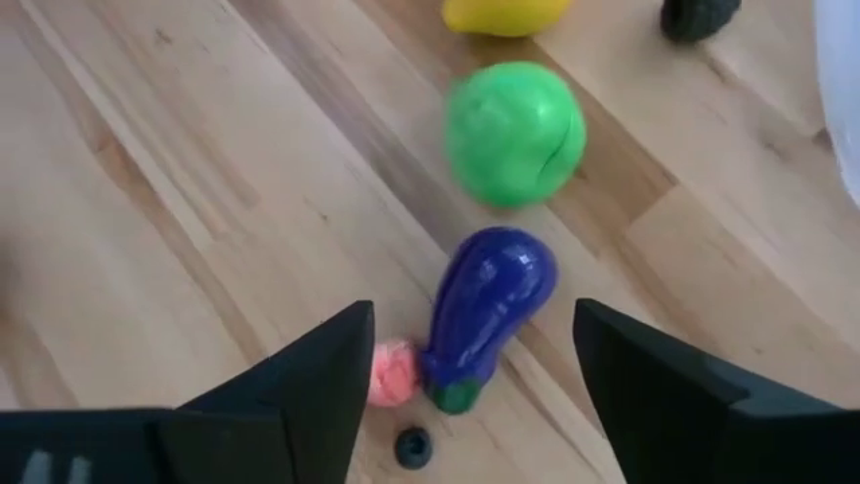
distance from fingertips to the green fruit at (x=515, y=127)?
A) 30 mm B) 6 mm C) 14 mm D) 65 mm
D) 65 mm
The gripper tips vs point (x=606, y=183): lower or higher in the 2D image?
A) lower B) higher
A) lower
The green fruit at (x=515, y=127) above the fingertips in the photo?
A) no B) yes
B) yes
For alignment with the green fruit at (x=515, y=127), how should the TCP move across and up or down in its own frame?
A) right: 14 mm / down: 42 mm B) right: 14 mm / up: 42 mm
B) right: 14 mm / up: 42 mm
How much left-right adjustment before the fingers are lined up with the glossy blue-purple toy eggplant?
right: 10 mm
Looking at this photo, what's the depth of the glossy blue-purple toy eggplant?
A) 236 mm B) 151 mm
B) 151 mm
